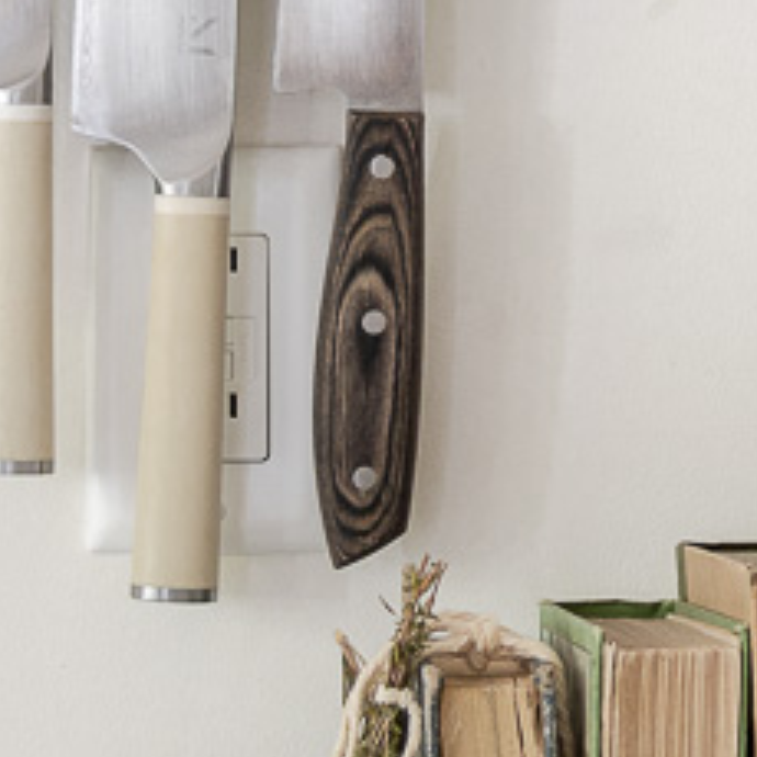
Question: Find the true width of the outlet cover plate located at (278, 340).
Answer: 6.4 centimeters or so.

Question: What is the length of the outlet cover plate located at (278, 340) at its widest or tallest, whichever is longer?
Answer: I'd put the outlet cover plate located at (278, 340) at 11.6 centimeters.

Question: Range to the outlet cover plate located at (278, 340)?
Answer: 94.3 centimeters, roughly.

